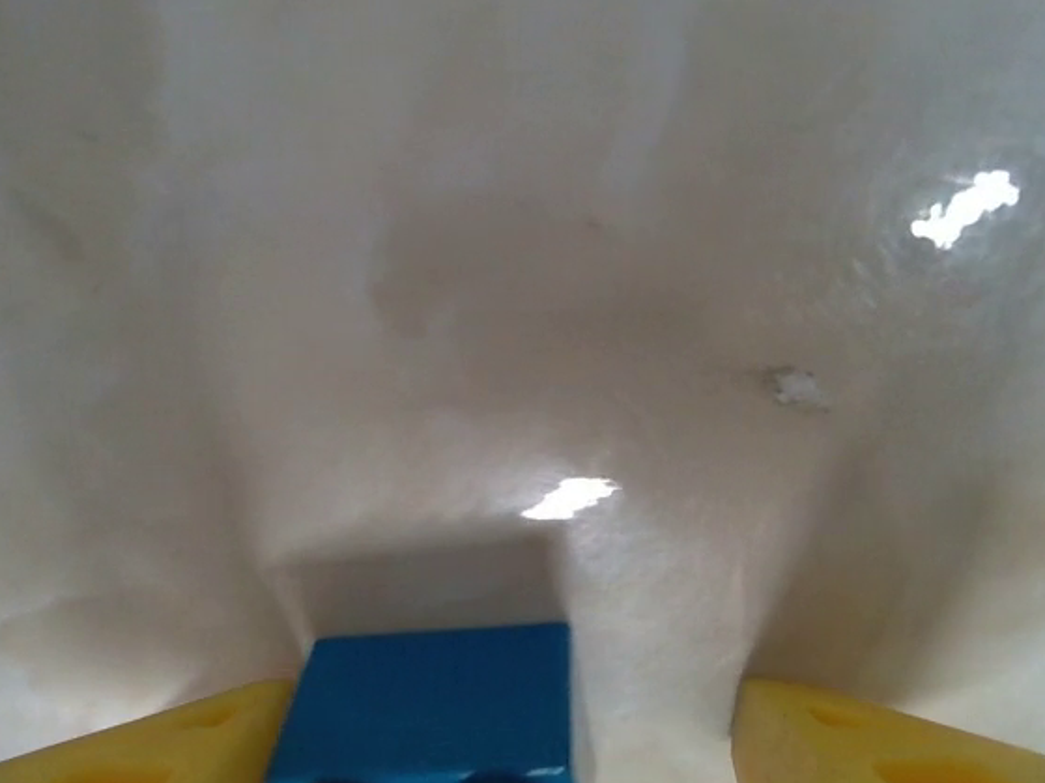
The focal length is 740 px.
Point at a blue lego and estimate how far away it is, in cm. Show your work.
Pixel: (419, 765)
Edge pixels: (267, 770), (571, 750)
Size in pixels = sqrt((571 - 267)^2 + (770 - 750)^2) = 305 px
Physical size ≈ 3.0 cm
Depth = focal length * physical size / size in pixels = 740 * 3.0 / 305 = 7.3 cm
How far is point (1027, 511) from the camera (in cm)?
7.4
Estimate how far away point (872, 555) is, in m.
0.078
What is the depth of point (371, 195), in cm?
6.0
